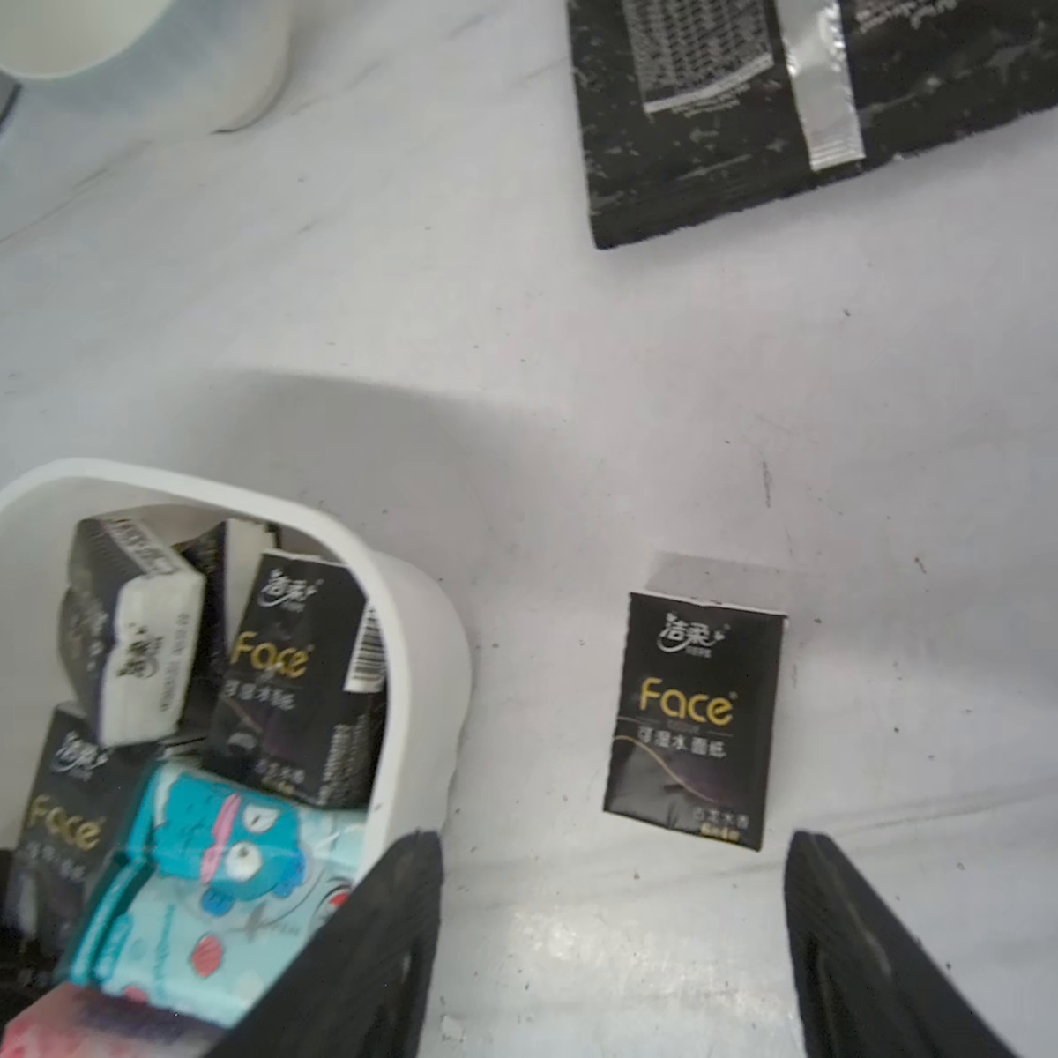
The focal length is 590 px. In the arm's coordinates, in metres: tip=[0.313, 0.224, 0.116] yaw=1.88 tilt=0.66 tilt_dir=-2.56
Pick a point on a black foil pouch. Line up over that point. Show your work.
Black foil pouch: at (703, 655)
Going straight down, the gripper lands at: (673, 768)
Offset right in the picture ≈ 0.009 m
Offset up in the picture ≈ 0.030 m
Picture right, in the arm's axes = (cos(yaw), sin(yaw)) = (cos(1.88), sin(1.88)) = (-0.304, 0.953)
Picture up, in the arm's axes = (-sin(yaw), cos(yaw)) = (-0.953, -0.304)
Move = offset right · picture right + offset up · picture up = 0.009 · (-0.304, 0.953) + 0.030 · (-0.953, -0.304) = (-0.031, -0.001) m
Target = tip + move = (0.313, 0.224) + (-0.031, -0.001) = (0.282, 0.223) m
Distance to move = √((-0.031)² + (-0.001)²) = 0.031 m
Lined up before the move (within 0.02 m)? 0.031 ≥ 0.02, so no
